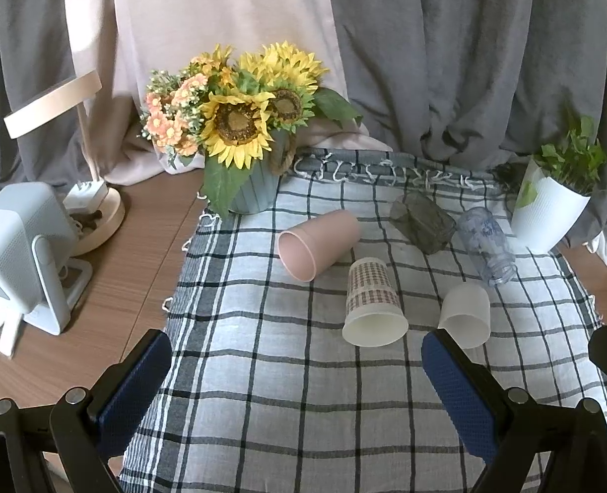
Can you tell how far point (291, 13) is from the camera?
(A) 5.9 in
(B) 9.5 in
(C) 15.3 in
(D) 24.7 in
C

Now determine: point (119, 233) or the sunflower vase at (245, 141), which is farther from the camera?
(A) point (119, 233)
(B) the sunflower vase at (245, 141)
A

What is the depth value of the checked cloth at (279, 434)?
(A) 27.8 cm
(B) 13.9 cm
A

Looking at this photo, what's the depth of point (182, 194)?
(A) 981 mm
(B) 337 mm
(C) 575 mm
C

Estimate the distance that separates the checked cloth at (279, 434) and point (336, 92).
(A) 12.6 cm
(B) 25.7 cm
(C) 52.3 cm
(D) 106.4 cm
C

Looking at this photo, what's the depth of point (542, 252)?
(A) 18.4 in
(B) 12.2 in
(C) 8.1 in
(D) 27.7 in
A

